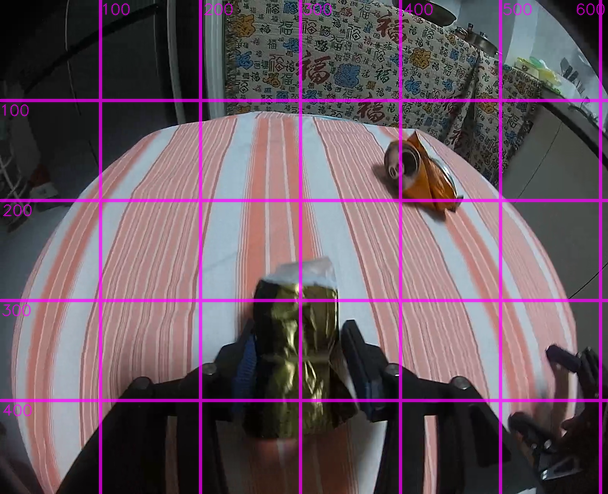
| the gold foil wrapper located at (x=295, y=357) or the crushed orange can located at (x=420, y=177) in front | the gold foil wrapper |
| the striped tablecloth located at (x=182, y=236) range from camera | 16.2 centimetres |
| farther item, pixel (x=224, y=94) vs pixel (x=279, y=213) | pixel (x=224, y=94) |
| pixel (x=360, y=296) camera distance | 14.9 centimetres |
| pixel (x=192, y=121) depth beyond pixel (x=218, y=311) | 53.3 centimetres |
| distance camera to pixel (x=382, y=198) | 21.3 centimetres |
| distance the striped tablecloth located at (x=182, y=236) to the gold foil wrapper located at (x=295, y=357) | 12.6 centimetres |
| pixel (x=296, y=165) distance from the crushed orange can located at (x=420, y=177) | 12.4 centimetres |
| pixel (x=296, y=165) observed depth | 22.7 centimetres |
